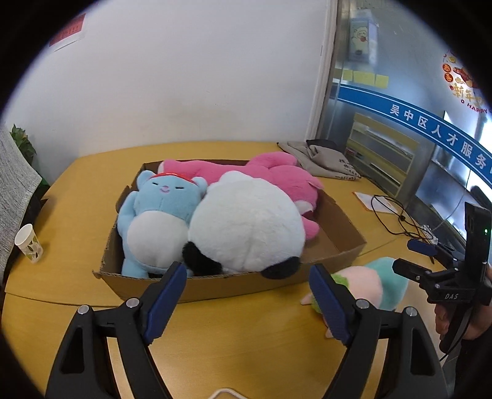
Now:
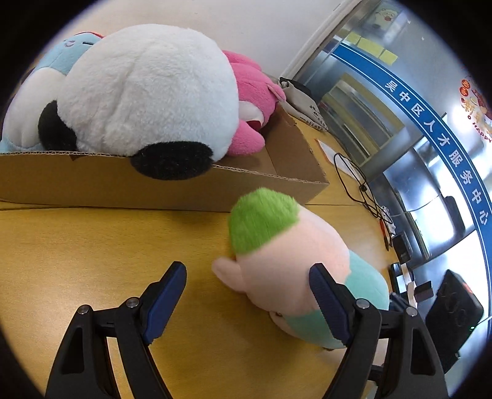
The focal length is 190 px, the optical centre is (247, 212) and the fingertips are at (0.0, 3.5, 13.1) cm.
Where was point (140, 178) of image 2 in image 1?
[263, 279]
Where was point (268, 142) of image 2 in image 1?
[320, 219]
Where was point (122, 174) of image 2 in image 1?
[250, 279]
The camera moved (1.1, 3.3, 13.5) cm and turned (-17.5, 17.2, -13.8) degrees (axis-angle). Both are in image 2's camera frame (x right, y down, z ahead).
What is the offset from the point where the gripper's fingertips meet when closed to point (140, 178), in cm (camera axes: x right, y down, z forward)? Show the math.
Match in image 1: (263, 279)
Lens distortion: too large to triangulate
Depth by eye ≈ 13.0 cm
Right of the camera ≈ -8.4 cm
Down from the camera ≈ -2.7 cm
Offset = (right, down, depth) - fingertips = (-8.4, -2.7, 13.0) - (0.0, 3.5, 13.1) = (-8.4, -6.2, -0.1) cm
If I closed now, would that point be between the fingertips? no
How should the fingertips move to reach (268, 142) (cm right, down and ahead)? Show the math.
Match in image 1: (320, 219)
Lens distortion: too large to triangulate
Depth by eye ≈ 33.2 cm
Right of the camera ≈ 4.0 cm
Down from the camera ≈ -13.0 cm
Offset = (right, down, depth) - fingertips = (4.0, -13.0, 33.2) - (0.0, 3.5, 13.1) = (4.0, -16.5, 20.1) cm
If I closed now, would that point be between the fingertips? no
